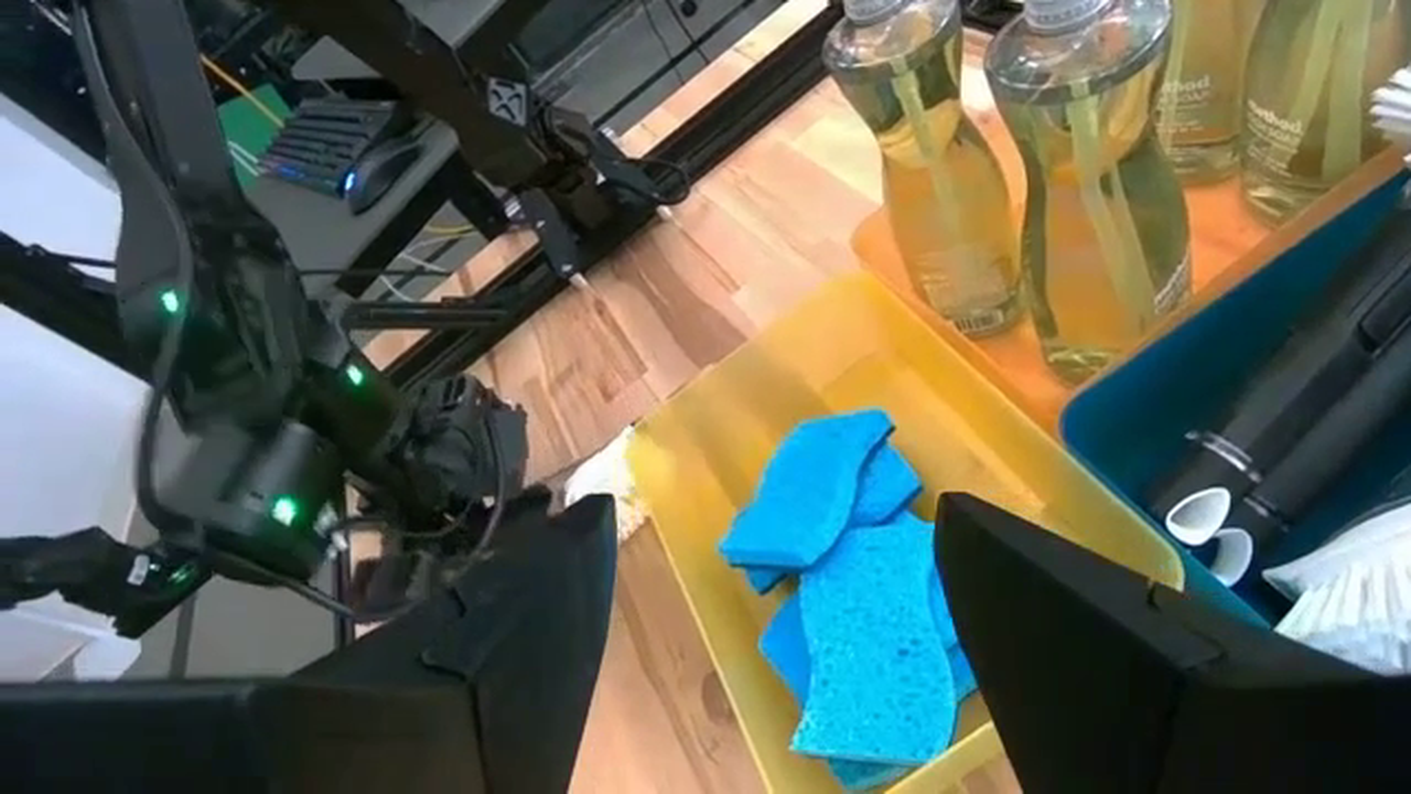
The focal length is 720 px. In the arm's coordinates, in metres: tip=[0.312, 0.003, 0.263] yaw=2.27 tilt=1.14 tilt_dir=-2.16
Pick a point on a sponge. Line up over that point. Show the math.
Sponge: at (785, 528)
Spot straight below the gripper: below the picture
Offset right in the picture: about -0.093 m
Offset up in the picture: about 0.128 m
Picture right, in the arm's axes = (cos(yaw), sin(yaw)) = (cos(2.27), sin(2.27)) = (-0.644, 0.765)
Picture up, in the arm's axes = (-sin(yaw), cos(yaw)) = (-0.765, -0.644)
Move = offset right * picture right + offset up * picture up = -0.093 * (-0.644, 0.765) + 0.128 * (-0.765, -0.644) = (-0.038, -0.154) m
Target = tip + move = (0.312, 0.003) + (-0.038, -0.154) = (0.274, -0.151) m
Distance to move = sqrt((-0.038)^2 + (-0.154)^2) = 0.159 m
Already lined up (within 0.02 m)? 0.159 >= 0.02, so no
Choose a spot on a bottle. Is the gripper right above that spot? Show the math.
Bottle: at (1074, 58)
Spot straight below the gripper: below the picture
Offset right in the picture: about 0.090 m
Offset up in the picture: about 0.196 m
Picture right, in the arm's axes = (cos(yaw), sin(yaw)) = (cos(2.27), sin(2.27)) = (-0.644, 0.765)
Picture up, in the arm's axes = (-sin(yaw), cos(yaw)) = (-0.765, -0.644)
Move = offset right * picture right + offset up * picture up = 0.090 * (-0.644, 0.765) + 0.196 * (-0.765, -0.644) = (-0.208, -0.057) m
Target = tip + move = (0.312, 0.003) + (-0.208, -0.057) = (0.104, -0.054) m
Distance to move = sqrt((-0.208)^2 + (-0.057)^2) = 0.216 m
Lined up (within 0.02 m)? 0.216 >= 0.02, so no
